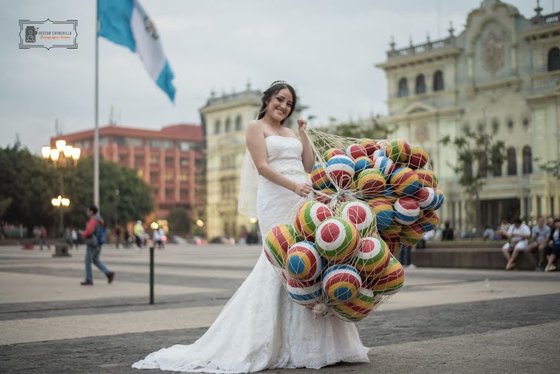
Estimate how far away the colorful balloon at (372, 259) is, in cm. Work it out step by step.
Edge pixels: (373, 236), (373, 277)
Actual size ≈ 27.3 cm
Apparent size = 277 − 236 = 41 px
Focal length ≈ 700 px
Depth = focal length × actual size ÷ apparent size = 700 × 27.3 ÷ 41 = 466.1 cm
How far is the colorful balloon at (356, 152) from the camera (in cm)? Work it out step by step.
Edge pixels: (345, 151), (366, 151)
Actual size ≈ 16.0 cm
Apparent size = 366 − 345 = 21 px
Depth = focal length × actual size ÷ apparent size = 700 × 16.0 ÷ 21 = 533.3 cm
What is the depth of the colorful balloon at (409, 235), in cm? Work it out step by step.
Edge pixels: (399, 234), (422, 234)
Actual size ≈ 17.3 cm
Apparent size = 422 − 399 = 23 px
Depth = focal length × actual size ÷ apparent size = 700 × 17.3 ÷ 23 = 526.5 cm
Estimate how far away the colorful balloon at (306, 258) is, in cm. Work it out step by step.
Edge pixels: (303, 240), (303, 281)
Actual size ≈ 27.2 cm
Apparent size = 281 − 240 = 41 px
Depth = focal length × actual size ÷ apparent size = 700 × 27.2 ÷ 41 = 464.4 cm
